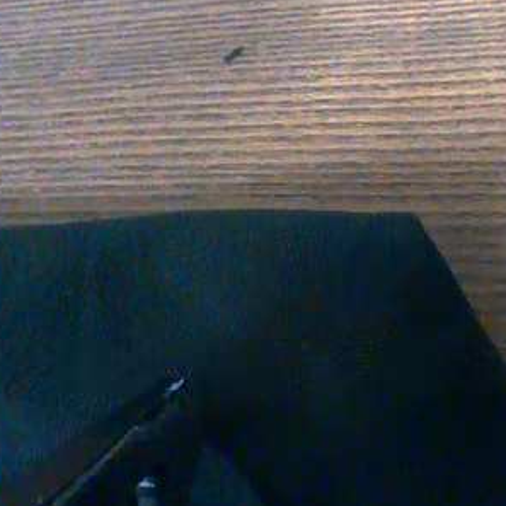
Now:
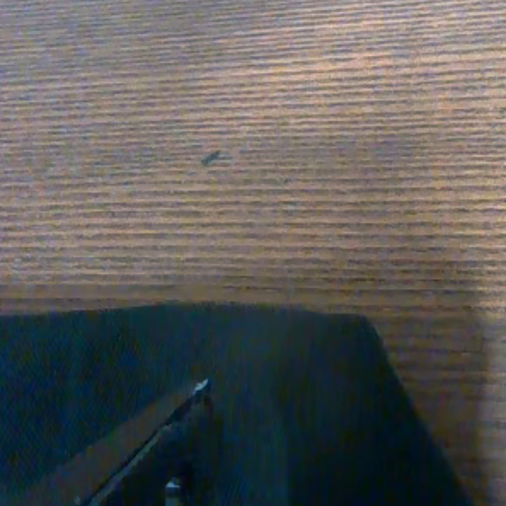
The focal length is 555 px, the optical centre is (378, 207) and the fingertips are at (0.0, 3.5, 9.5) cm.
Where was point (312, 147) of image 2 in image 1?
[346, 38]
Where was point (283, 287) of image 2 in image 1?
[317, 193]
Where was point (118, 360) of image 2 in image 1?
[135, 270]
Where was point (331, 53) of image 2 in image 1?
out of view
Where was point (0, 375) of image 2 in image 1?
[12, 286]
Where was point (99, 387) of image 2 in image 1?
[116, 298]
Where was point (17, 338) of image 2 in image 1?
[31, 250]
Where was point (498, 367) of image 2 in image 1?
out of view
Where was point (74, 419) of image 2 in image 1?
[92, 336]
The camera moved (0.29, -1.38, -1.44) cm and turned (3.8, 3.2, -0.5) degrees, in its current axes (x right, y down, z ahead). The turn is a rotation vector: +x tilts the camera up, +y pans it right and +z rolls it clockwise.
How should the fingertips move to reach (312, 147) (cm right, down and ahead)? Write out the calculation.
In image 1: (346, 38)
Lens distortion: small
Corrected for the turn = (346, 38) rotated by (-3.8, -3.2, 0.5) degrees = (317, 76)
Disparity in y = 76 - 147 = -71 px
Pixels from centre = 76 - 207 = -131 px
Depth = (focal length * move down - pixels from centre * move ahead) / disparity = (555 * (-1.38) - (-131) * (-1.44)) / (-71) = (-765.9 - 188.64) / (-71) = -954.54 / (-71) = 13.4 cm
Right of the camera = (x - centre x) * depth / focal length = (312 - 378) * 13.4 / 555 = -1.6 cm
Down from the camera = (y - centre y) * depth / focal length = (147 - 207) * 13.4 / 555 = -1.4 cm
From the fingertips = (right, down, depth) - fingertips = (-1.6, -1.4, 13.4) - (0.0, 3.5, 9.5) = (-1.6, -4.9, 3.9) cm
Between the fingers? no
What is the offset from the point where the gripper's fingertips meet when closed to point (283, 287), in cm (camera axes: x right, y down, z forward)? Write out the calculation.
In image 1: (317, 193)
Lens distortion: small
Corrected for the turn = (317, 193) rotated by (-3.8, -3.2, 0.5) degrees = (285, 229)
Disparity in y = 229 - 287 = -58 px
Pixels from centre = 229 - 207 = 22 px
Depth = (focal length * move down - pixels from centre * move ahead) / disparity = (555 * (-1.38) - 22 * (-1.44)) / (-58) = (-765.9 - (-31.68)) / (-58) = -734.22 / (-58) = 12.7 cm
Right of the camera = (x - centre x) * depth / focal length = (283 - 378) * 12.7 / 555 = -2.2 cm
Down from the camera = (y - centre y) * depth / focal length = (287 - 207) * 12.7 / 555 = 1.8 cm
From the fingertips = (right, down, depth) - fingertips = (-2.2, 1.8, 12.7) - (0.0, 3.5, 9.5) = (-2.2, -1.7, 3.2) cm
Between the fingers? no
